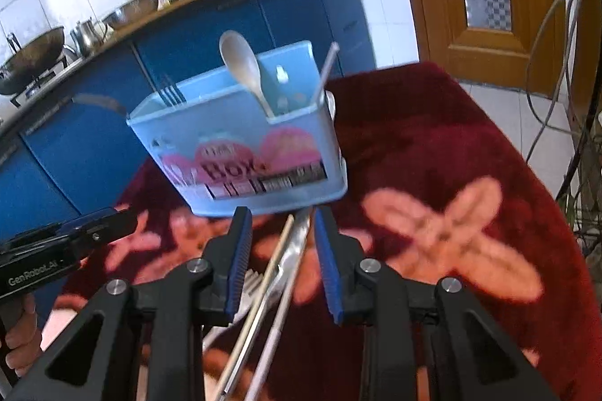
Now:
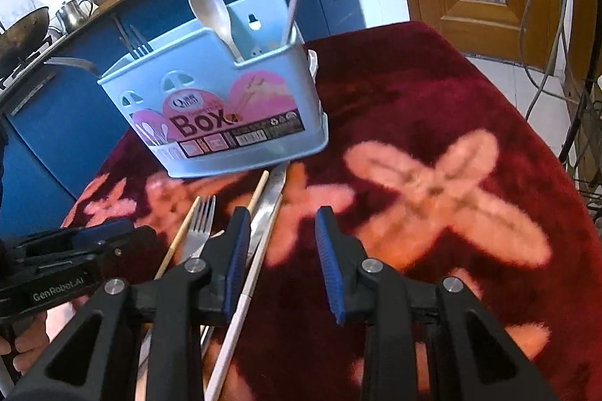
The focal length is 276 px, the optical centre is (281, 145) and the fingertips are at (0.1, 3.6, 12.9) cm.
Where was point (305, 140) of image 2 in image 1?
[326, 187]
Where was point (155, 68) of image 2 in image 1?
[188, 118]
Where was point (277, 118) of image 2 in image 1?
[303, 168]
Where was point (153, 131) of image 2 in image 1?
[181, 173]
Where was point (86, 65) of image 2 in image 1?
[113, 105]
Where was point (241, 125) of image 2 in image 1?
[269, 173]
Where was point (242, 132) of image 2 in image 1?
[269, 179]
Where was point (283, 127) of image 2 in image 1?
[308, 176]
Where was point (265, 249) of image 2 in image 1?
[292, 288]
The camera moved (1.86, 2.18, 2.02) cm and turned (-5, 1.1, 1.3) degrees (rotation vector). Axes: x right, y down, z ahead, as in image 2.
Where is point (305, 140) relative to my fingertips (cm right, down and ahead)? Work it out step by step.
In image 1: (326, 187)
Lens distortion: small
Without the rotation = (326, 187) rotated by (5, -1.1, -1.3) degrees = (321, 162)
Disparity in y = 162 − 140 = 22 px
Pixels from centre = 162 − 145 = 17 px
Depth = (focal length × move down − pixels from centre × move ahead) ÷ disparity = (276 × 2.18 − 17 × 2.02) ÷ 22 = (601.68 − 34.34) ÷ 22 = 567.34 ÷ 22 = 25.8 cm
Right of the camera = (x − centre x) × depth ÷ focal length = (305 − 281) × 25.8 ÷ 276 = 2.2 cm
Down from the camera = (y − centre y) × depth ÷ focal length = (140 − 145) × 25.8 ÷ 276 = -0.5 cm
From the fingertips = (right, down, depth) − fingertips = (2.2, -0.5, 25.8) − (0.1, 3.6, 12.9) = (2.1, -4.1, 12.9) cm
Between the fingers? no
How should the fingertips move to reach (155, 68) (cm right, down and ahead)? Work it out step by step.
In image 1: (188, 118)
Lens distortion: too large to triangulate
Depth ≈ 19.9 cm
Right of the camera ≈ -10.1 cm
Down from the camera ≈ -6.2 cm
From the fingertips = (right, down, depth) − fingertips = (-10.1, -6.2, 19.9) − (0.1, 3.6, 12.9) = (-10.2, -9.8, 7.0) cm
Between the fingers? no
